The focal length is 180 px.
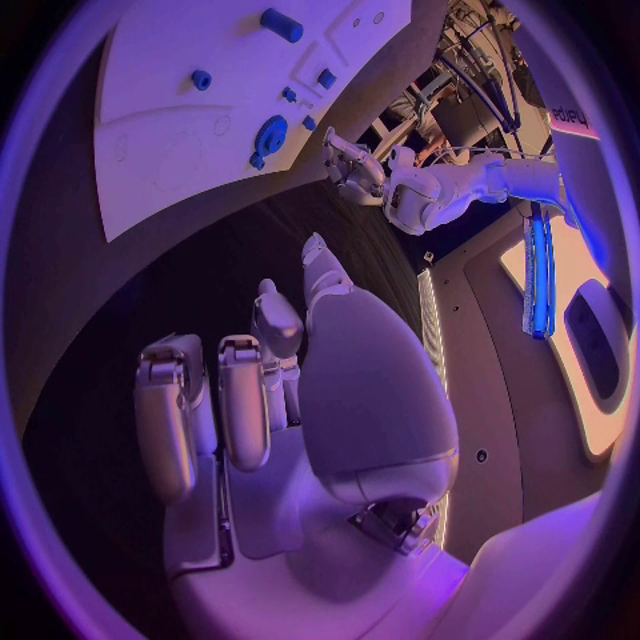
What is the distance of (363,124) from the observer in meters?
0.47

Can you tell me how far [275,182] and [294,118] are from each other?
16.9 centimetres

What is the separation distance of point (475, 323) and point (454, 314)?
298 millimetres

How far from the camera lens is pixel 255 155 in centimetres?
23.2

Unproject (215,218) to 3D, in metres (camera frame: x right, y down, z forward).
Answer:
(-0.190, -0.155, 0.292)

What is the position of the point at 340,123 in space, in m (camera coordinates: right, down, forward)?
(0.068, -0.412, 0.363)

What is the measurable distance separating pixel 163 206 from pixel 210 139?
3.39 inches

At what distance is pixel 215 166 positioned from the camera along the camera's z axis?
0.617 ft

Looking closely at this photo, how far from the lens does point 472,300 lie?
4.751 feet

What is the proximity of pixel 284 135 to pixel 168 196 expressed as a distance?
0.617 ft

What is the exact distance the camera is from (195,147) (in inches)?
5.42

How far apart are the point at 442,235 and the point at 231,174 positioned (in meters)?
2.95

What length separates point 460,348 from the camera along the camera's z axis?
130.4 cm

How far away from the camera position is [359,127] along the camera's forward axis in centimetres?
46.7

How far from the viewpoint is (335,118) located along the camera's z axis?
1.062ft

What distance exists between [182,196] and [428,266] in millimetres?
3041

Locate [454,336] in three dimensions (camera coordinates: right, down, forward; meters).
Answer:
(1.347, 0.137, 1.432)

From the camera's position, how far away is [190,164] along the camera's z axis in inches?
5.90
